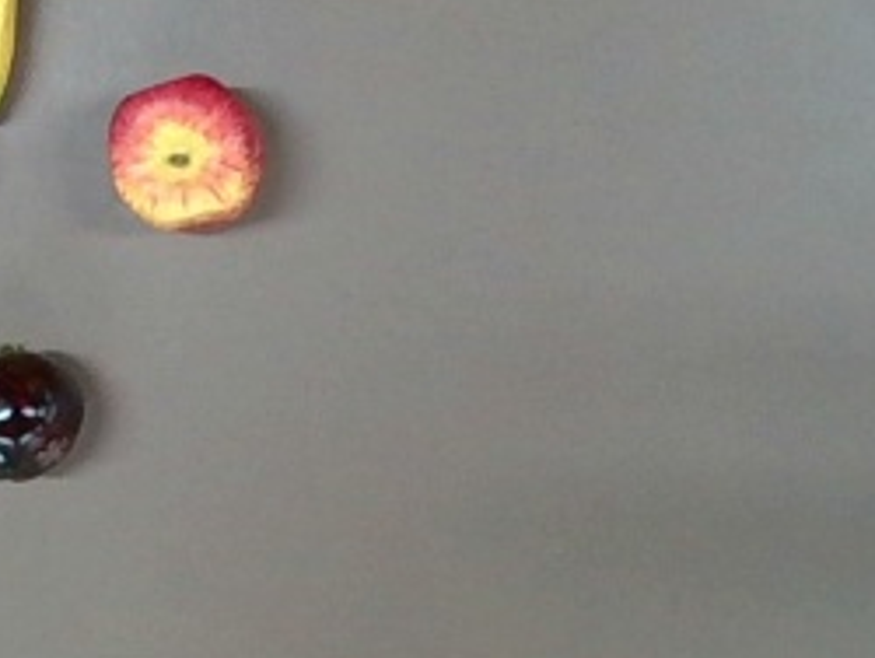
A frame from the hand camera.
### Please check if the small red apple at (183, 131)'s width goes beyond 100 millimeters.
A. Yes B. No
B

